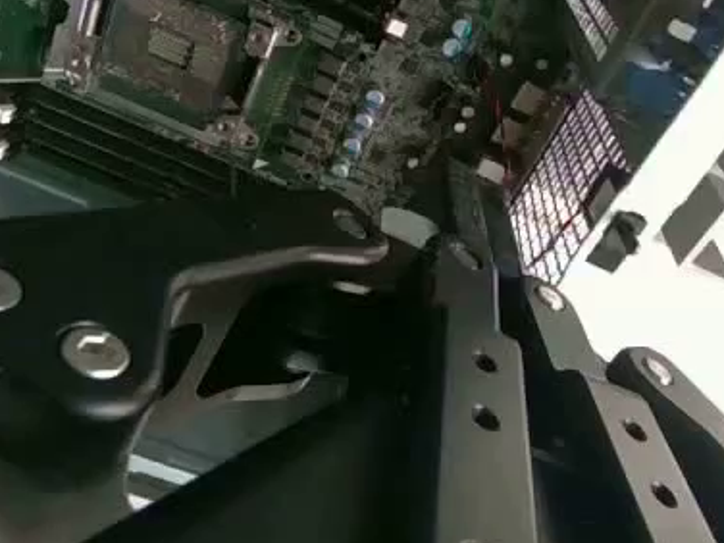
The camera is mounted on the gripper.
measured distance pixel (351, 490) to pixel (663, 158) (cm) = 15.0
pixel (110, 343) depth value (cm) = 7.4
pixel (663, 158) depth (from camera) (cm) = 19.3
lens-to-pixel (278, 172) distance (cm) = 37.8
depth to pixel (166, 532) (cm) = 6.5
